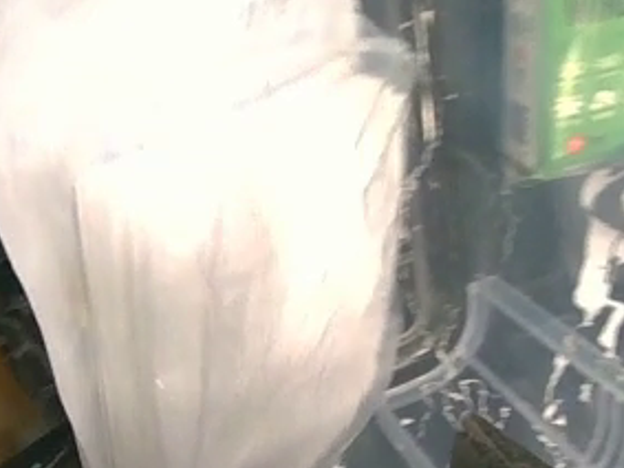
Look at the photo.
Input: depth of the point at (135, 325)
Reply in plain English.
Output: Seen from the camera, the point at (135, 325) lies at a depth of 12.1 centimetres.
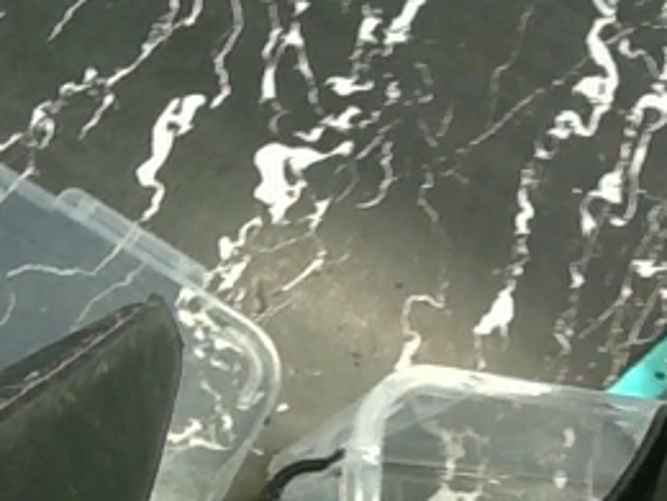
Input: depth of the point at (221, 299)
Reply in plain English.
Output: Seen from the camera, the point at (221, 299) lies at a depth of 44.9 centimetres.
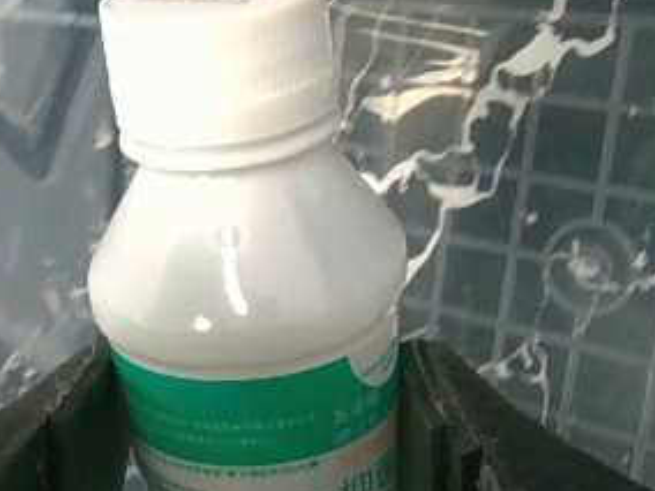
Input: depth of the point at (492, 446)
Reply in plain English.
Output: Seen from the camera, the point at (492, 446) lies at a depth of 9.4 centimetres.
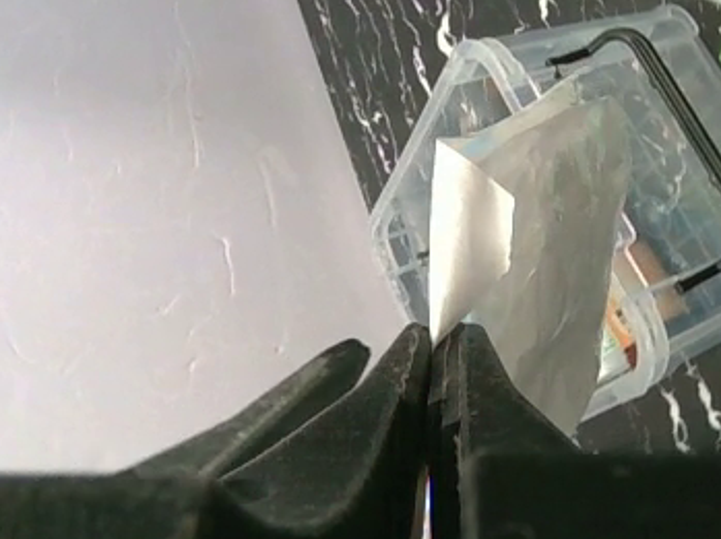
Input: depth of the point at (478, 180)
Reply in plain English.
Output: Seen from the camera, the point at (478, 180) lies at a depth of 13.3 centimetres.
